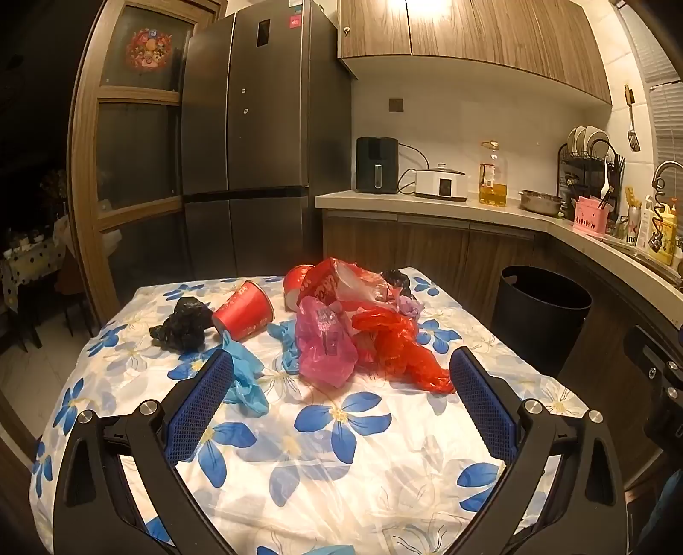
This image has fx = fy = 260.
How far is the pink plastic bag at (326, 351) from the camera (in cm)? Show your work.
Real span ≈ 9.4 cm
Edges: (320, 301), (331, 384)
Apparent span = √((331 − 320)² + (384 − 301)²) = 84 px
Distance = focal length × real span / apparent span = 260 × 9.4 / 84 = 29.1 cm
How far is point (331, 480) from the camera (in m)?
0.189
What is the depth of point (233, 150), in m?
0.966
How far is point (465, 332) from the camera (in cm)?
42.1
